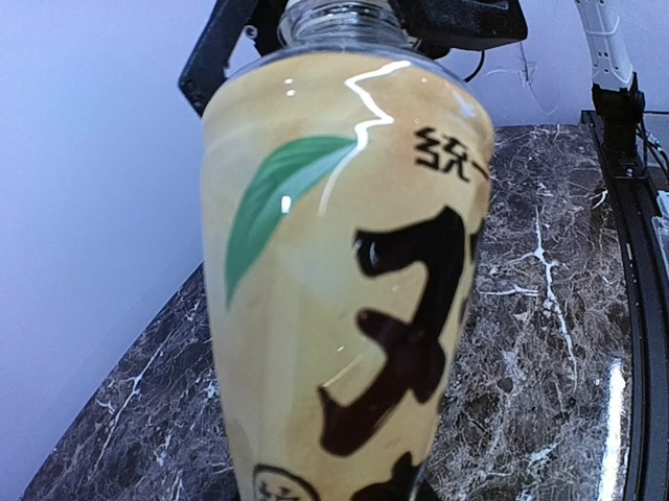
How far would I have to move to get from the spot at pixel (179, 70) to the spot at pixel (605, 359) in a straight line, in centimetres? Format: JSON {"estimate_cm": 84.9}
How far would I have to move to get from the spot at pixel (193, 60) to the spot at pixel (475, 382) in a straight line, in centimetres? Format: JSON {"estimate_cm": 34.1}
How far would I have to move to get from the spot at pixel (203, 444) to the spot at pixel (493, 239) in a straight line, in centimetres? Format: JSON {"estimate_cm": 45.0}
What's the camera depth reading for the spot at pixel (193, 60), in centimetres? Format: JSON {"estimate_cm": 7.9}
Which sits in front relative to the camera, the spot at pixel (203, 444) or the spot at pixel (493, 239)? Format: JSON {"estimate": "spot at pixel (203, 444)"}
Am I right that the spot at pixel (488, 294) is closer to the camera than the spot at pixel (475, 382), or not? Format: JSON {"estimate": false}
Compare the depth of the spot at pixel (179, 70) and the spot at pixel (605, 359). Which is farther? Format: JSON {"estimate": "spot at pixel (179, 70)"}
